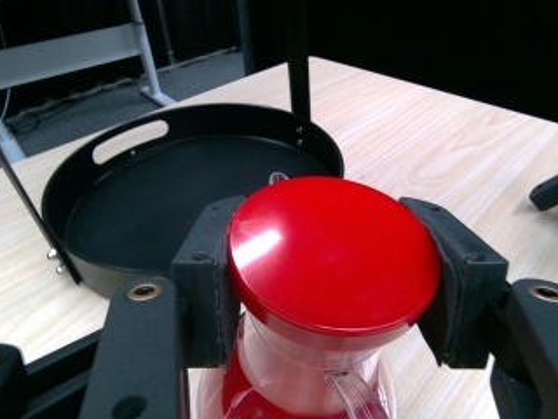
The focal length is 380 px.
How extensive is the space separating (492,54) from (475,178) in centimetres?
64.1

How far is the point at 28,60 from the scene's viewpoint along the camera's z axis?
64.74 inches

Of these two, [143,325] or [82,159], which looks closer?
[143,325]

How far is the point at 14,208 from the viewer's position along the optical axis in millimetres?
363

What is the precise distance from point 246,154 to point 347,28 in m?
0.966

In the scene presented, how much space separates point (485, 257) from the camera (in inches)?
2.89

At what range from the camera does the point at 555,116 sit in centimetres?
77.6

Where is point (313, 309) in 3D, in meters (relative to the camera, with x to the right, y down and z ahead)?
(0.006, 0.018, 0.069)

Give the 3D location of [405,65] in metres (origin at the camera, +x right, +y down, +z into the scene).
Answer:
(0.356, -0.405, 1.051)

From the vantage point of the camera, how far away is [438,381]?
21.3 cm

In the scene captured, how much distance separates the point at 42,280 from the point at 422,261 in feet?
0.984

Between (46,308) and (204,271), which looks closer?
(204,271)

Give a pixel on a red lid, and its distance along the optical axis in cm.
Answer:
[330, 254], 8.0 cm

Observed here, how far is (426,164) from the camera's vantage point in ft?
1.261

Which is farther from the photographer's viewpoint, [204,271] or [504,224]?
[504,224]

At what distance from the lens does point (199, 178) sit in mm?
383

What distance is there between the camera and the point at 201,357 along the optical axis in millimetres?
79

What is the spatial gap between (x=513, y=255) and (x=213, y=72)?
2.399 metres
